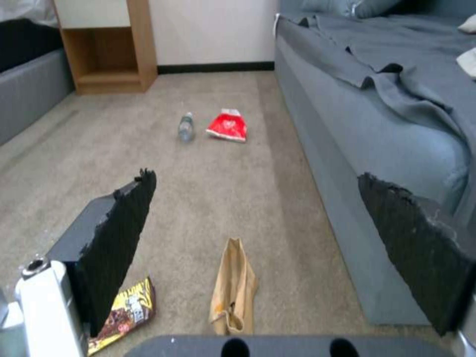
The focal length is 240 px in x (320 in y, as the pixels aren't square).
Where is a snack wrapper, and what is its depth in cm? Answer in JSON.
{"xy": [133, 309], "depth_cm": 47.7}
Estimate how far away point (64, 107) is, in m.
1.296
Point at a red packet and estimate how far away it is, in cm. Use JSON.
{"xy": [228, 127], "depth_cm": 98.8}
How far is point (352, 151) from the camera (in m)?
0.451
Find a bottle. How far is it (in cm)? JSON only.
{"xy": [186, 128], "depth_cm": 96.1}
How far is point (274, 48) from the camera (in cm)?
167.2
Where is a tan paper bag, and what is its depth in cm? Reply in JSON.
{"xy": [230, 318], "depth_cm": 41.2}
